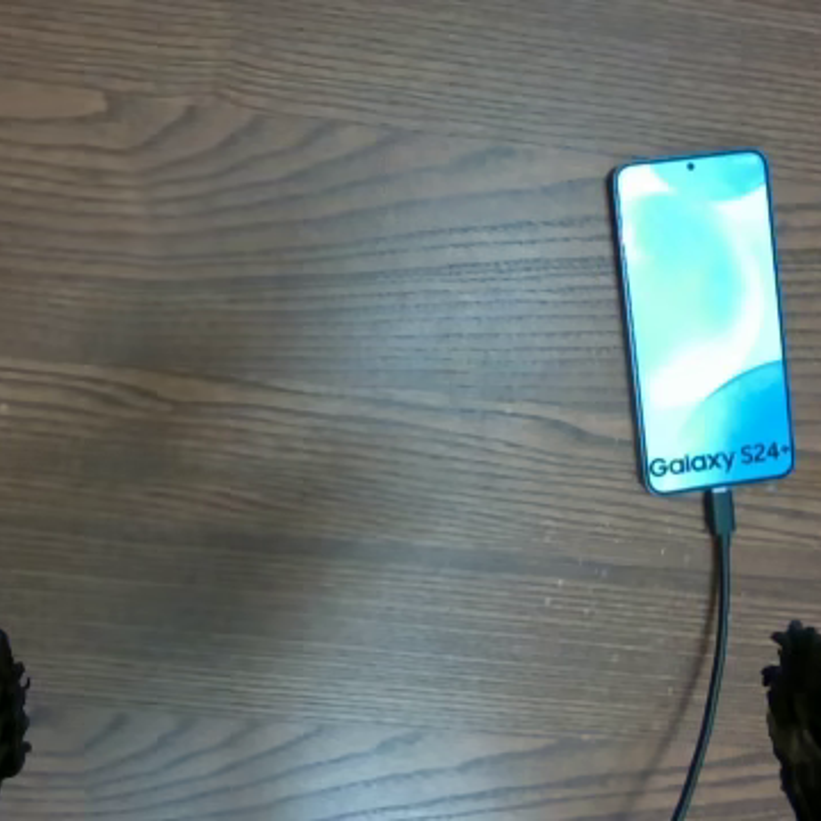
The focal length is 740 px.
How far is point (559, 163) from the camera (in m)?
0.347
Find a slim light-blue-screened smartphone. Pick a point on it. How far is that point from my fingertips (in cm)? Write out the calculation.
Where the fingertips would meet: at (369, 674), depth ≈ 9.5 cm
Slim light-blue-screened smartphone: at (692, 201), depth ≈ 34.4 cm
Ahead = object depth - fingertip depth = 34.4 - 9.5 = 24.9 cm
Right of the fingertips ≈ 14.8 cm
Down from the fingertips ≈ -13.2 cm
Distance = √(ahead² + right² + down²) = √(24.9² + 14.8² + (-13.2)²) = 31.8 cm
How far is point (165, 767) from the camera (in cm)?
35.2
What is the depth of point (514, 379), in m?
0.352
